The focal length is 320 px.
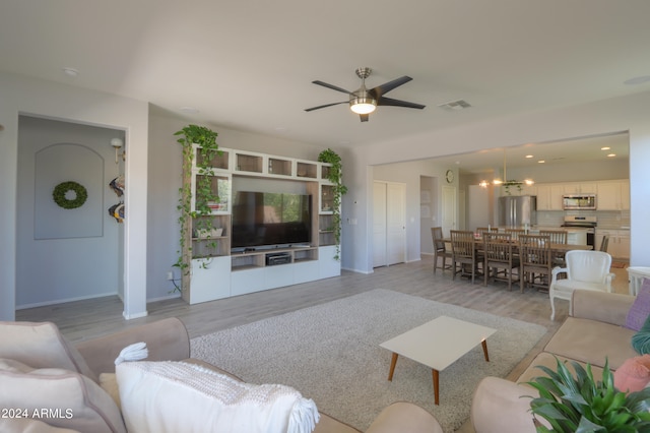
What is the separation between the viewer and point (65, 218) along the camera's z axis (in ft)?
15.0

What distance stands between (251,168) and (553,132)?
446 cm

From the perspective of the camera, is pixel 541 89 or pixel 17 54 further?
pixel 541 89

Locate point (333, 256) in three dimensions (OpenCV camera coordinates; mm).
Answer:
(173, 806, 6336)

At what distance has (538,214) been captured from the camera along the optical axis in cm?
936

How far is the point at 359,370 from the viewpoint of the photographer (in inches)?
103

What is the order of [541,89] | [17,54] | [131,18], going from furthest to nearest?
[541,89] → [17,54] → [131,18]

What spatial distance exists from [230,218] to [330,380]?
321cm

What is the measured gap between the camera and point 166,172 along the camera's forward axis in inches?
187

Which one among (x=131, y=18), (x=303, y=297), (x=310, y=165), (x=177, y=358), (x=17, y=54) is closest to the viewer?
(x=177, y=358)

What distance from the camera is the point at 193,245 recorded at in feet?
15.6

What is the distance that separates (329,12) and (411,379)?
2793mm

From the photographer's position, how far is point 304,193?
634cm

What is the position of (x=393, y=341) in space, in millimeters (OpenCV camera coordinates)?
(546, 990, 2510)

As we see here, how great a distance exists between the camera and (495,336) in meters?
3.30

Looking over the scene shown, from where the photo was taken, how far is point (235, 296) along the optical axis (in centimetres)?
490

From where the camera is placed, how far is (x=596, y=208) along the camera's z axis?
8164mm

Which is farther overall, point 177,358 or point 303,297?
point 303,297

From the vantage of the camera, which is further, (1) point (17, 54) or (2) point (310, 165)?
(2) point (310, 165)

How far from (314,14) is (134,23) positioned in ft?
4.42

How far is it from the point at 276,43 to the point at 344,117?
2154mm

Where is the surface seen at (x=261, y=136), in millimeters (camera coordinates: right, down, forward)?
(-1162, -1460, 5773)

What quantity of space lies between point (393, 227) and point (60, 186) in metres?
6.56
